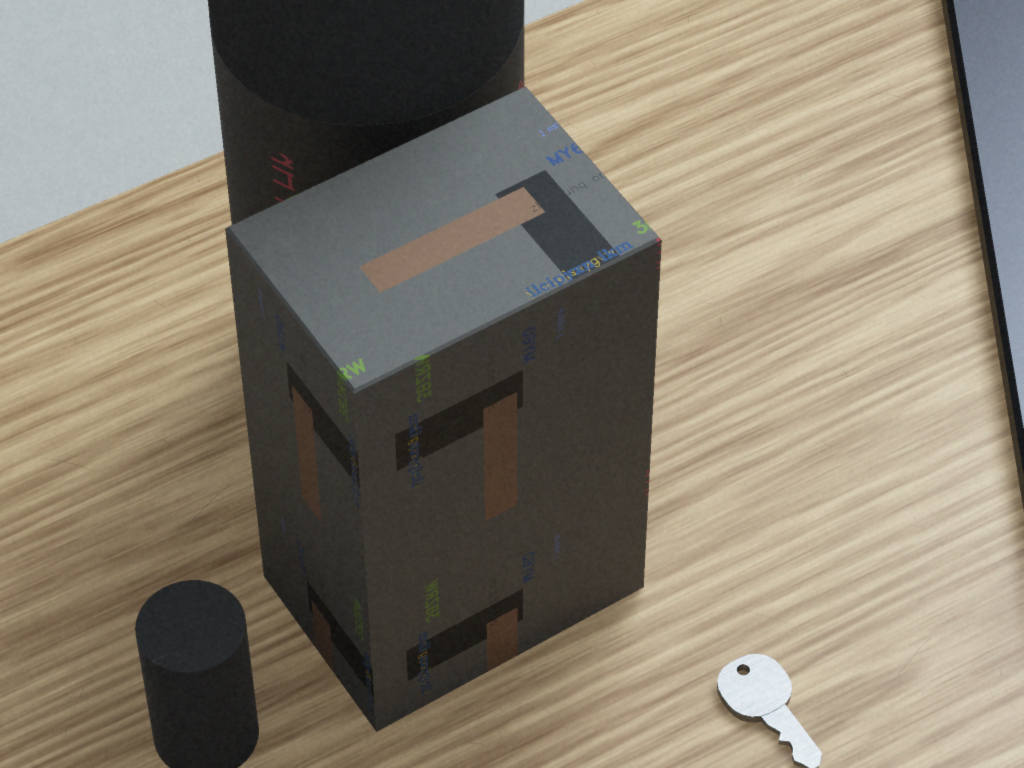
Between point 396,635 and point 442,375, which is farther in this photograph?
point 396,635

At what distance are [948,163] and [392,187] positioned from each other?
0.284 meters

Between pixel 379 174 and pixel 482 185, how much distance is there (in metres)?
0.028

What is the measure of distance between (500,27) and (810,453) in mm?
196

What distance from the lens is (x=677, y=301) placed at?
1036 millimetres

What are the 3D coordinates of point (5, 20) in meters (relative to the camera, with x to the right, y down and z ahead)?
(-0.365, -0.262, 2.327)

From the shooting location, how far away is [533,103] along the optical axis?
870mm

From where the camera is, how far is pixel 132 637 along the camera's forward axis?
95.7cm

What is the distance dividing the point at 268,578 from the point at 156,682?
0.081 meters

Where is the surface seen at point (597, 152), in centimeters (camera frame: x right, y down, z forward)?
(2.9, -7.7, 107.6)

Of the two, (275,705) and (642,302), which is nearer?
(642,302)

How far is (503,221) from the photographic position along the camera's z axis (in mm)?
844

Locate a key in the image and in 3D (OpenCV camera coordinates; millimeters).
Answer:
[766, 703], at (74, 93, 938)

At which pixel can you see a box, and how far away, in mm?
(449, 401), 837 mm

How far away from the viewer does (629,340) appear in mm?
866

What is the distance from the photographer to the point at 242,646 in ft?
2.925

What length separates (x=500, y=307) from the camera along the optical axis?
0.826 meters

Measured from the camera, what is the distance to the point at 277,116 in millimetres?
881
